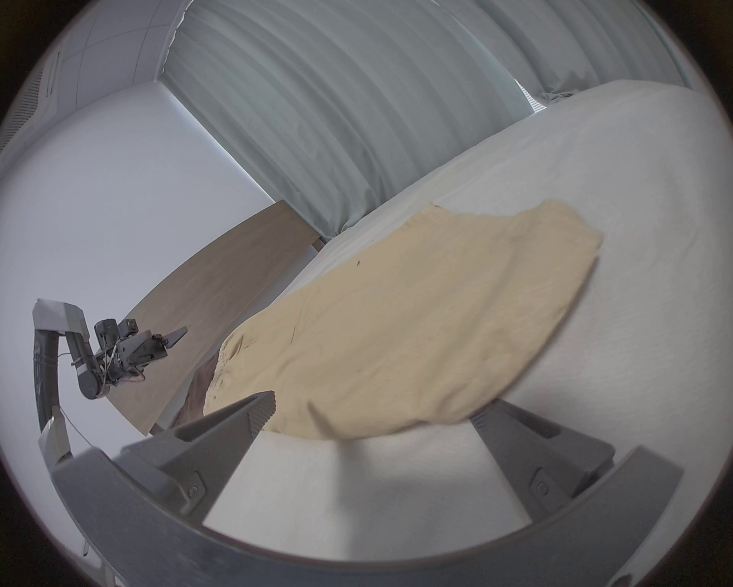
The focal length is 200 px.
Q1. Give me the range from the camera to the point at <349, 363>. Give it in centimeters.
A1. roughly 11.7 cm

Q2. For the point at <461, 229> and the point at <326, 226>, whose distance to the camera is larger?
A2. the point at <326, 226>

Q3. Depth comparison between the point at <377, 335> and the point at <206, 213>: which is farther?
A3. the point at <206, 213>

